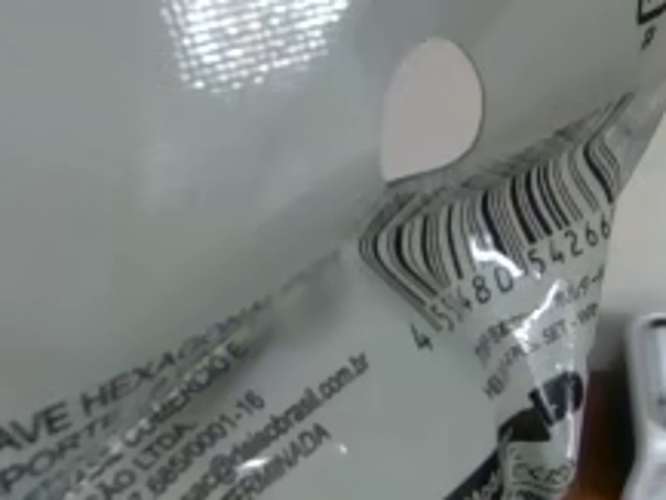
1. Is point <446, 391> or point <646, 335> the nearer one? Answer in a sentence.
That would be point <446, 391>.
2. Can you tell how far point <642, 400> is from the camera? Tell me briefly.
Estimated at 0.641 m.
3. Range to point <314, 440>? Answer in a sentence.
That's 0.079 m.
